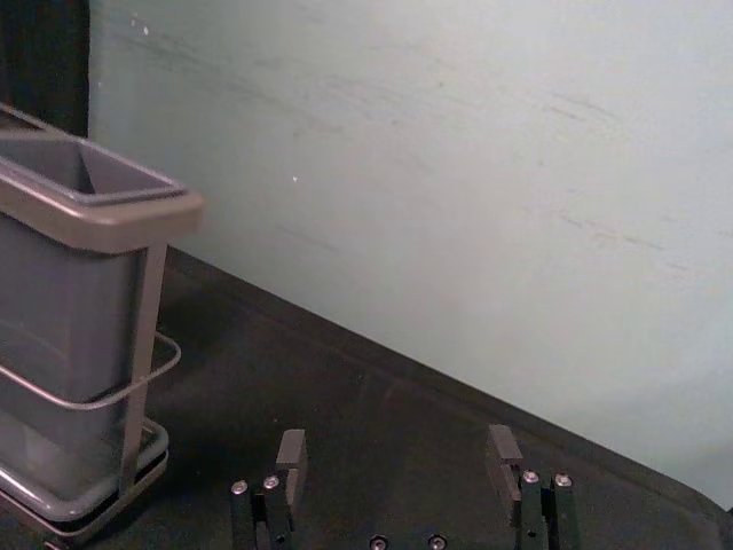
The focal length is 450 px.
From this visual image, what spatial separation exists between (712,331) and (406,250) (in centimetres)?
45.6

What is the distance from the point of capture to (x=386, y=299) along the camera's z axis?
77.8cm

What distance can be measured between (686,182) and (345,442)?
1.856 feet

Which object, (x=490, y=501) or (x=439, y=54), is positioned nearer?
(x=490, y=501)

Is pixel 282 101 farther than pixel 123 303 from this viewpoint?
Yes

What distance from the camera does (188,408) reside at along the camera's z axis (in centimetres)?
31.1

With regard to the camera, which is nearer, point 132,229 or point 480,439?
point 132,229

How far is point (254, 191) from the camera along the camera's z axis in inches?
31.04

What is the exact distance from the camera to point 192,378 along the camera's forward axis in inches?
13.18

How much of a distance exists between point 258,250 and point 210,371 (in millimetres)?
499

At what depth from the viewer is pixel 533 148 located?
0.634 metres

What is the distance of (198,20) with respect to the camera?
72.1cm

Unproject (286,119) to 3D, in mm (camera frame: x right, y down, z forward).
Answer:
(-128, -254, 729)

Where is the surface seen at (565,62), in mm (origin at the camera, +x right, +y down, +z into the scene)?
(263, -282, 589)

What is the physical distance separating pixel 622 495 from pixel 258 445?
0.294 m

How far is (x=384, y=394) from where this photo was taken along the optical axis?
0.383 metres

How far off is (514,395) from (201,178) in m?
0.670

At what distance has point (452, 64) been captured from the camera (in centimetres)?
63.1

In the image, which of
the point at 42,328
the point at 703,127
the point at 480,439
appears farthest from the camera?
the point at 703,127

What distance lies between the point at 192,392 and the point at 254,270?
531 millimetres

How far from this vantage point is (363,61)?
0.666 meters

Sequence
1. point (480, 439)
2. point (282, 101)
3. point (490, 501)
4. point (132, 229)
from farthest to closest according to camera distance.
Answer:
point (282, 101) → point (480, 439) → point (490, 501) → point (132, 229)

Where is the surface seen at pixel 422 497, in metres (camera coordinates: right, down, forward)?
(0.039, 0.152, 0.307)
